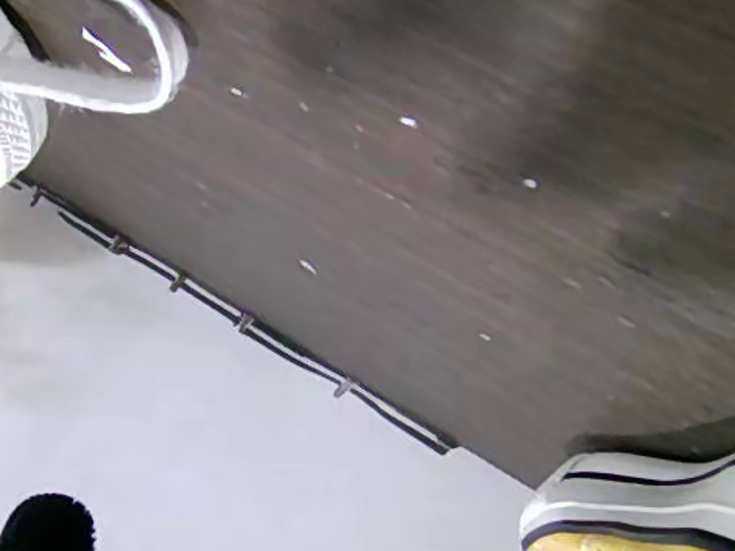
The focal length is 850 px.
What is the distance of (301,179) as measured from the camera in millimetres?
243

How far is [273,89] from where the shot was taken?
19.7cm

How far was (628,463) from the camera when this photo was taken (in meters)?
0.293

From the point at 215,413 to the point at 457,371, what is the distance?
19.3 centimetres

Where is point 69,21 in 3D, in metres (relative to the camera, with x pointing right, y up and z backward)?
(-0.077, 0.066, -0.217)

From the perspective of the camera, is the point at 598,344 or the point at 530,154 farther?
the point at 598,344

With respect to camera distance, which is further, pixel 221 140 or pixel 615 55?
pixel 221 140

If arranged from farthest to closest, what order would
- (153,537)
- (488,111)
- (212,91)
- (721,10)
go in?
(153,537) > (212,91) > (488,111) > (721,10)

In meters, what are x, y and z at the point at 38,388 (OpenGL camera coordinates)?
(-0.200, -0.068, -0.490)

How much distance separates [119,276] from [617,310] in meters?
0.381

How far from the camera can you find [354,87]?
0.571ft

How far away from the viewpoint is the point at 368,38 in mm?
154

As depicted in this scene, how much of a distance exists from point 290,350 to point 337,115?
335 mm

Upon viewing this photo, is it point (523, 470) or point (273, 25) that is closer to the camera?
point (273, 25)

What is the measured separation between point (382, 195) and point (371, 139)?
0.030 metres

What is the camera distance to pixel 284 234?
1.009 feet

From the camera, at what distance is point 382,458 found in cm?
49.5

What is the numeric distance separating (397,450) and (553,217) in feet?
1.117

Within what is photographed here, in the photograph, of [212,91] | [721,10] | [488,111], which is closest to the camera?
[721,10]

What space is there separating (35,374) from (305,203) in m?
0.306

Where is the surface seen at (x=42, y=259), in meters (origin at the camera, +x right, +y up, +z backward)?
(-0.208, 0.012, -0.524)

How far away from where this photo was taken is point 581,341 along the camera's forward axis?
23.6 cm

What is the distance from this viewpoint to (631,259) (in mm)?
177
